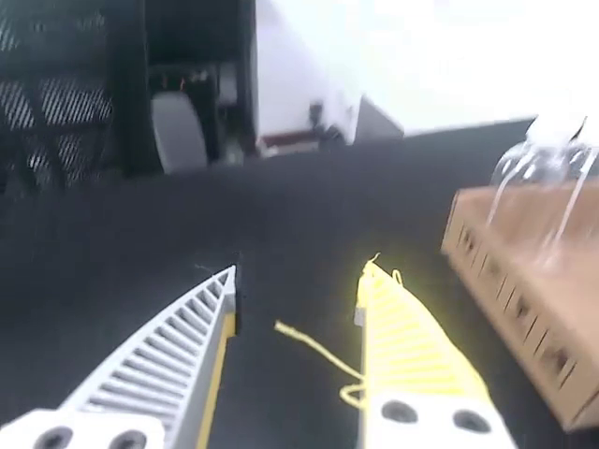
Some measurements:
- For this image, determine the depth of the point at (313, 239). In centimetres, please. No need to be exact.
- 35 cm
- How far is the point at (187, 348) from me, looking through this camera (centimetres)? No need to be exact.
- 10 cm
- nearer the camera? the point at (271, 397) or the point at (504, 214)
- the point at (271, 397)
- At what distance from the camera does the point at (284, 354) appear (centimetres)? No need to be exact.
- 26 cm
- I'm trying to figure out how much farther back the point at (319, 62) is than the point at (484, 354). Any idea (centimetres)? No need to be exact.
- 121 cm
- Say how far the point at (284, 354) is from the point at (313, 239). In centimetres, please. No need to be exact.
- 11 cm
